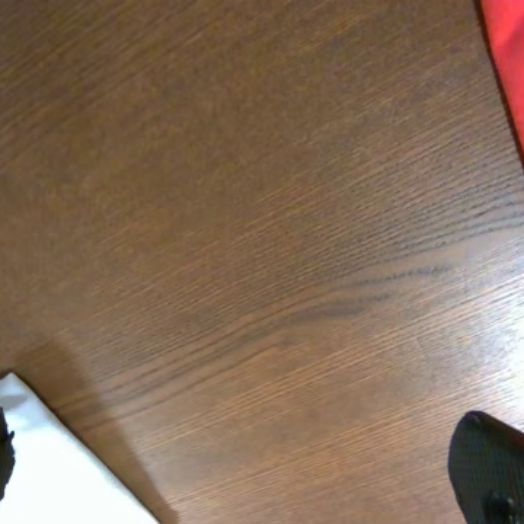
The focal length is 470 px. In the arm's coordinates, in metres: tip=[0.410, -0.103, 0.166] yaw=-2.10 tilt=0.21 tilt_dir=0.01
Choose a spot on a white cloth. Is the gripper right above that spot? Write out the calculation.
White cloth: pixel (64, 488)
Where the gripper would land: (266, 246)
Offset right in the picture ~ -0.136 m
Offset up in the picture ~ -0.177 m
Picture right, in the arm's axes = (cos(yaw), sin(yaw)) = (cos(-2.10), sin(-2.10)) = (-0.505, -0.863)
Picture up, in the arm's axes = (-sin(yaw), cos(yaw)) = (0.863, -0.505)
Move = offset right * picture right + offset up * picture up = -0.136 * (-0.505, -0.863) + (-0.177) * (0.863, -0.505) = (-0.084, 0.207) m
Target = tip + move = (0.410, -0.103) + (-0.084, 0.207) = (0.326, 0.104) m
Distance to move = sqrt((-0.084)**2 + 0.207**2) = 0.223 m
Lined up (within 0.02 m)? 0.223 >= 0.02, so no
